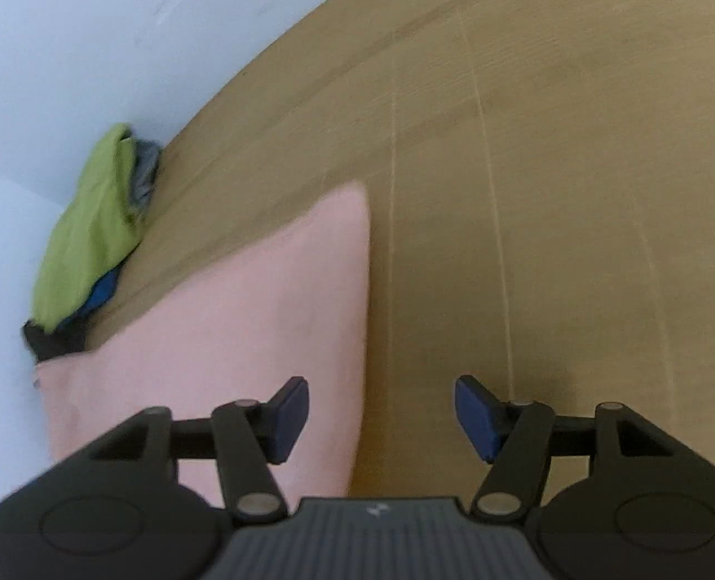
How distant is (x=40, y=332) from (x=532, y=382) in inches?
36.62

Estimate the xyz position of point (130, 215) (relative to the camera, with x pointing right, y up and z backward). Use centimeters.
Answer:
(-38.0, 12.8, -60.5)

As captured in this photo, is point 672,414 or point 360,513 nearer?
point 360,513

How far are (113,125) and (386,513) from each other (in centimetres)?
83.2

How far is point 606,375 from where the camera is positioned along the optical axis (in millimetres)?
134

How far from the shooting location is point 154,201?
0.623 m

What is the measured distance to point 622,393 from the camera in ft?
0.418

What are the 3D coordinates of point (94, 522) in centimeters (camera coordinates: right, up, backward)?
(-4.2, -3.5, -4.7)

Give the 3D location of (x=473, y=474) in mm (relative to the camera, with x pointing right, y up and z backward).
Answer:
(47, -76, -152)

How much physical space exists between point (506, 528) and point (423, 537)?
0.013 m

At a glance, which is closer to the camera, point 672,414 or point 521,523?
point 521,523

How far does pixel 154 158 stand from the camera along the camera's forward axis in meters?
0.661

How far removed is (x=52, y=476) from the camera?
5.5 centimetres

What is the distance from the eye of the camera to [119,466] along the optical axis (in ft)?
0.203

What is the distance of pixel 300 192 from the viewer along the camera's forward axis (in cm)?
31.5

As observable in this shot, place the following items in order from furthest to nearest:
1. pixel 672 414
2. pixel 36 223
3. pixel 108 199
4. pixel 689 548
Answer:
pixel 36 223, pixel 108 199, pixel 672 414, pixel 689 548

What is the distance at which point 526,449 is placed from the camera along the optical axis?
0.239 feet

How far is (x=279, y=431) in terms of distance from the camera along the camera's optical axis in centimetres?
9.9

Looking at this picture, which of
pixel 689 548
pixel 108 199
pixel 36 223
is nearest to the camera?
pixel 689 548

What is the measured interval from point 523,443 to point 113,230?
0.688 m

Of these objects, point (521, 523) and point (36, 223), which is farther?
point (36, 223)
